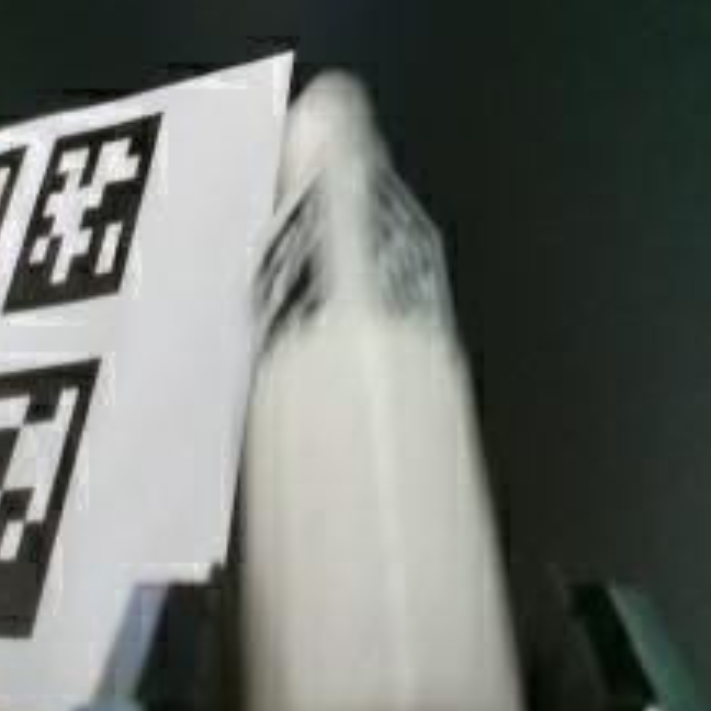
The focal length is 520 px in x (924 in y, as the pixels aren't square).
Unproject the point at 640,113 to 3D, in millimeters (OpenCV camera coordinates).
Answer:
(76, -36, 138)

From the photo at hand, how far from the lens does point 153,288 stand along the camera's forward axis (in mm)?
162

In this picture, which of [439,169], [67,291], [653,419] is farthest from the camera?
[67,291]

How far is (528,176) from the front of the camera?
0.140 meters

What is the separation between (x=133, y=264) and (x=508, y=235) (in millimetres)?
116

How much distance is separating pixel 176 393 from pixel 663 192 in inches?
5.12

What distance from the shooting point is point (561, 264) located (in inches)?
5.07

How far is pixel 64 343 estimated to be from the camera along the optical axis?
164 millimetres

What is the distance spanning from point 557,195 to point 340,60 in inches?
3.09

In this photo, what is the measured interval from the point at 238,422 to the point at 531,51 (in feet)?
0.346

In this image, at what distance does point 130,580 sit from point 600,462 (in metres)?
0.111

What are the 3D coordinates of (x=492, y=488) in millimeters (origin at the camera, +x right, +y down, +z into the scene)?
(30, 16, 114)

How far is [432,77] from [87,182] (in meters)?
0.125

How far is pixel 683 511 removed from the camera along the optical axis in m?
0.103

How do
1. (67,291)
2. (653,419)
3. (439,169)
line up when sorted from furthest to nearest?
(67,291), (439,169), (653,419)

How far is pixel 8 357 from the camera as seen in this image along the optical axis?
16.8 cm

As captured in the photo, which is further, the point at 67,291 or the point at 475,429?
the point at 67,291

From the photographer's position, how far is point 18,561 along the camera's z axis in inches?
5.49

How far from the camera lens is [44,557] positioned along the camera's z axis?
0.138 m

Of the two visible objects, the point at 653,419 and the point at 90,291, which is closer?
the point at 653,419

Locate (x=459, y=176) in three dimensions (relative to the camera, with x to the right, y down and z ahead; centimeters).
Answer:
(2.9, -2.9, 14.6)

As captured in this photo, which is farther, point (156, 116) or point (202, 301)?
point (156, 116)

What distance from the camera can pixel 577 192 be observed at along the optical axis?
0.441 feet
